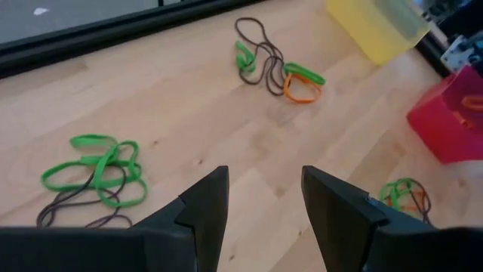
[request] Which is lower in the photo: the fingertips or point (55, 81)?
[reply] the fingertips
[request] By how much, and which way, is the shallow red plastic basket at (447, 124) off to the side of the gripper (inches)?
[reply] 13 inches right
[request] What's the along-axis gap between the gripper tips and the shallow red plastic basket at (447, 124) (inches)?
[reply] 11 inches
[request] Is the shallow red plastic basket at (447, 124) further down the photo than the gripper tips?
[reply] no
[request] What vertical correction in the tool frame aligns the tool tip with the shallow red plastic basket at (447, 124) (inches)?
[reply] 2 inches down
